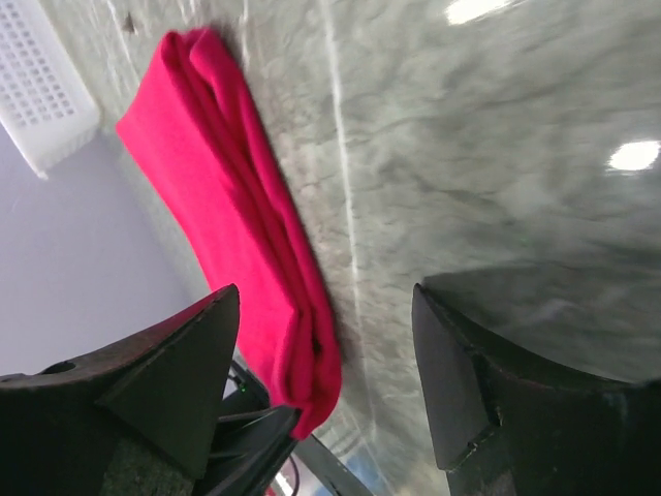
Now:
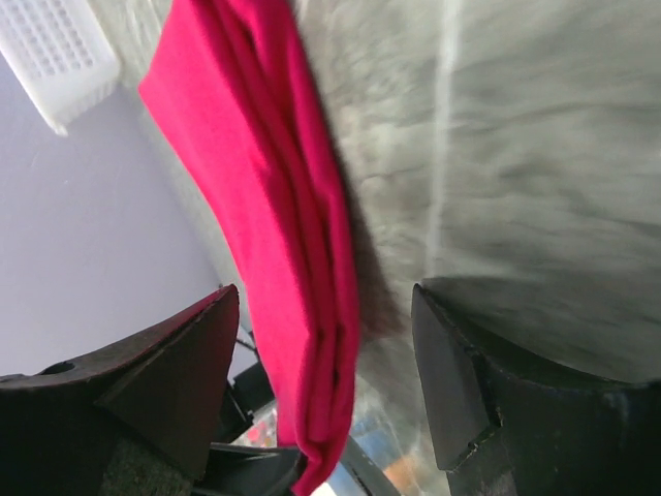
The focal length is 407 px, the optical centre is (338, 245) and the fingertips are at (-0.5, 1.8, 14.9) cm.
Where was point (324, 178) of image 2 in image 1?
[276, 191]
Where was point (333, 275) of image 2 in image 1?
[299, 269]
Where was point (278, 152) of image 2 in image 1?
[240, 175]
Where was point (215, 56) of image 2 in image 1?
[185, 105]
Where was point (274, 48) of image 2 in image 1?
[227, 93]
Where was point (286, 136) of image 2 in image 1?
[244, 162]
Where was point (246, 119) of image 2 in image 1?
[212, 152]
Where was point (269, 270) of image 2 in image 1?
[243, 275]
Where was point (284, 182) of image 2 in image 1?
[248, 198]
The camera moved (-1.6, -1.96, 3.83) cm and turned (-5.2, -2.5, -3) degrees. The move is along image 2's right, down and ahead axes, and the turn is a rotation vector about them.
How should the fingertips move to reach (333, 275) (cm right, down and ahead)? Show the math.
Match in image 1: (299, 269)
Lens distortion: small
Corrected for the turn = (299, 269) rotated by (5.2, 2.5, 3) degrees = (317, 230)
Shift in y = 230 − 275 = -45 px
Pixels from centre = 230 − 245 = -15 px
Depth = (focal length × move down − pixels from centre × move ahead) / shift = (407 × (-1.96) − (-15) × 3.83) / (-45) = (-797.72 − (-57.45)) / (-45) = -740.27 / (-45) = 16.5 cm
Right of the camera = (x − centre x) × depth / focal length = (333 − 338) × 16.5 / 407 = -0.2 cm
Down from the camera = (y − centre y) × depth / focal length = (275 − 245) × 16.5 / 407 = 1.2 cm
From the fingertips = (right, down, depth) − fingertips = (-0.2, 1.2, 16.5) − (-0.5, 1.8, 14.9) = (0.3, -0.6, 1.6) cm
Is that point where the fingertips would close? maybe
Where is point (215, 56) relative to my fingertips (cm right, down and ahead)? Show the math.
Match in image 1: (185, 105)
Lens distortion: small, but the shift is too small to rely on once the turn is undone
Estimated depth ≈ 13.6 cm
Right of the camera = (x − centre x) × depth / focal length = (215 − 338) × 13.6 / 407 = -4.1 cm
Down from the camera = (y − centre y) × depth / focal length = (56 − 245) × 13.6 / 407 = -6.3 cm
From the fingertips = (right, down, depth) − fingertips = (-4.1, -6.3, 13.6) − (-0.5, 1.8, 14.9) = (-3.6, -8.1, -1.3) cm
Is that point where the fingertips would close? no
